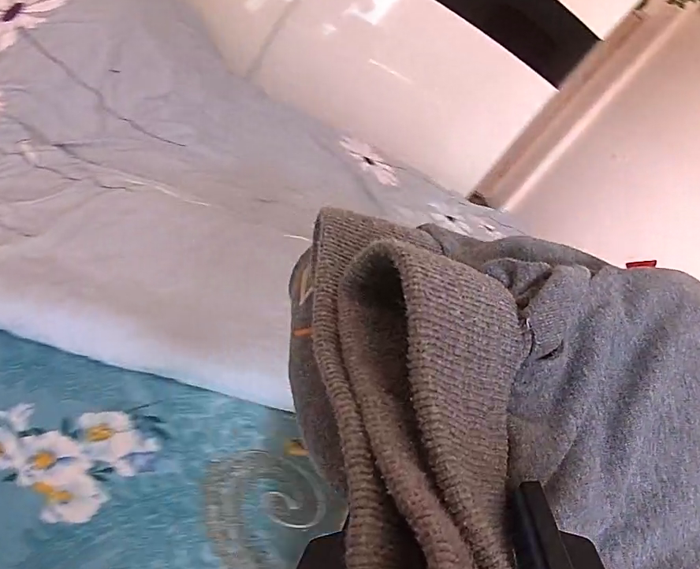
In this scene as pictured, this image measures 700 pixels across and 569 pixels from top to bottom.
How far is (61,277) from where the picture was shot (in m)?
0.550

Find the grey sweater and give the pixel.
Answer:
(617, 412)

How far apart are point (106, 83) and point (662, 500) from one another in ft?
3.435

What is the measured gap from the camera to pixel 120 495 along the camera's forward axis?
436 mm

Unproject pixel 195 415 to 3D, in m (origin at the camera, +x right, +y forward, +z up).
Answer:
(-0.194, 0.561, -0.152)

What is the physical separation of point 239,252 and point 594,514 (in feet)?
2.354

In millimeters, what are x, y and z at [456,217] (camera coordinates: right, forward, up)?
(323, 1469, 210)

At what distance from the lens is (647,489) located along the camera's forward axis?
0.120 m

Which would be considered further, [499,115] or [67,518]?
[499,115]

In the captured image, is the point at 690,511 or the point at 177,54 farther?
the point at 177,54

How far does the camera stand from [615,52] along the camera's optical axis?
10.326ft

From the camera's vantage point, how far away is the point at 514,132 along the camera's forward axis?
6.256ft

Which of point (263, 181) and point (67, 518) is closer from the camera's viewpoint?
point (67, 518)

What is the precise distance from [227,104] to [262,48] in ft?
1.795

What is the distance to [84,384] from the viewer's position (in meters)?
0.511

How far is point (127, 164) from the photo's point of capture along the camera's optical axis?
2.657 ft

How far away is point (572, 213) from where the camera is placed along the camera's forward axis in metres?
3.151

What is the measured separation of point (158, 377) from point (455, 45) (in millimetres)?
1577
